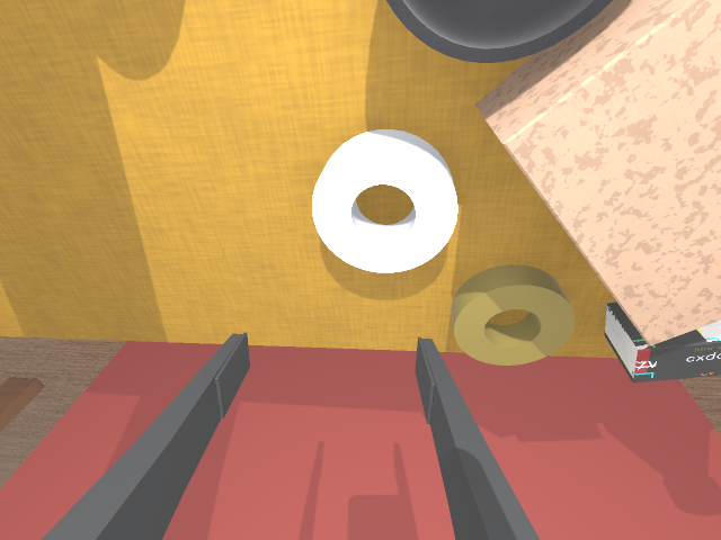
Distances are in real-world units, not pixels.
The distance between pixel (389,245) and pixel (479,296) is 6 cm.
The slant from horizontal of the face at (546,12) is 72 degrees.
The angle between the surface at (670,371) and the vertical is 90 degrees.
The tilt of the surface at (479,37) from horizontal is 74 degrees.
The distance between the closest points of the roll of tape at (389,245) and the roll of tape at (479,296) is 4 cm.
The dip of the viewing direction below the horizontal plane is 53 degrees.
